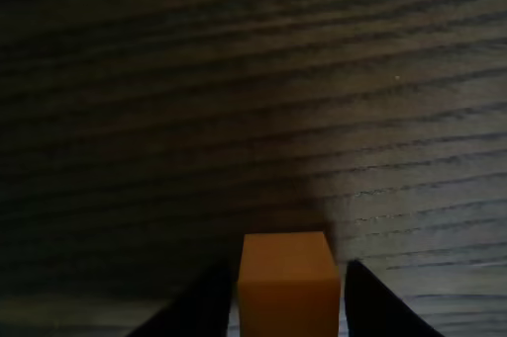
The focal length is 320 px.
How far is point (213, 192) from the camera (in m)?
0.104
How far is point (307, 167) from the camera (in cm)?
10.5
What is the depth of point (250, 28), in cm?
9.5
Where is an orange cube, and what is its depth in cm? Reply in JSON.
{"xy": [287, 277], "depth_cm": 8.0}
